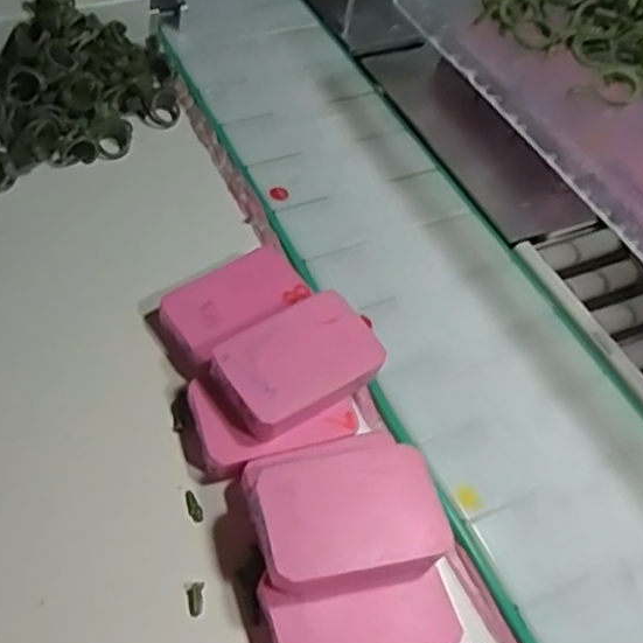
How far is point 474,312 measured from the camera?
0.40 meters

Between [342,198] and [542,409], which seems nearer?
[542,409]

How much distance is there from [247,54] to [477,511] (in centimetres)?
33.0

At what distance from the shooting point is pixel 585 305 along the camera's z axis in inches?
16.92

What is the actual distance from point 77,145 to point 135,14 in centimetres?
10.9

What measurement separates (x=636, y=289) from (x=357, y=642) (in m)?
0.27

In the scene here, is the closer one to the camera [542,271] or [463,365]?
[463,365]

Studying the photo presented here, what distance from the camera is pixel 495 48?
1.263ft

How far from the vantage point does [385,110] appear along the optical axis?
18.75 inches

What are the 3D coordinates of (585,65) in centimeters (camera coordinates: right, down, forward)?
(12.6, -12.6, 37.4)

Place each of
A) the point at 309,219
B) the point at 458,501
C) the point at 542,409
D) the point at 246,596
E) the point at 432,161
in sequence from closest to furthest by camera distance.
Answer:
the point at 246,596, the point at 458,501, the point at 542,409, the point at 309,219, the point at 432,161

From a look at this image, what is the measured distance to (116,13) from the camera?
43.4 centimetres

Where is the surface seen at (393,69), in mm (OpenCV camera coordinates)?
(51, -186, 538)

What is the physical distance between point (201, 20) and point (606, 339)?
13.26 inches

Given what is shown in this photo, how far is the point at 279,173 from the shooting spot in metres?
0.42

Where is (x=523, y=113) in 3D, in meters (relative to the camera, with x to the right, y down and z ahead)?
(0.094, -0.100, 0.361)

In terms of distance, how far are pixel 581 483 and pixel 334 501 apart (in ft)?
0.41

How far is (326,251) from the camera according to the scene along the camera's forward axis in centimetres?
39.9

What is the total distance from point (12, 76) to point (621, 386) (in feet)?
1.22

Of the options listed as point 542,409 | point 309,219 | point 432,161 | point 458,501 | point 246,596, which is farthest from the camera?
point 432,161

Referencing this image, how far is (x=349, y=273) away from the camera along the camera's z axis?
39.4cm

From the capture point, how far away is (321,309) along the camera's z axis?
0.34 metres
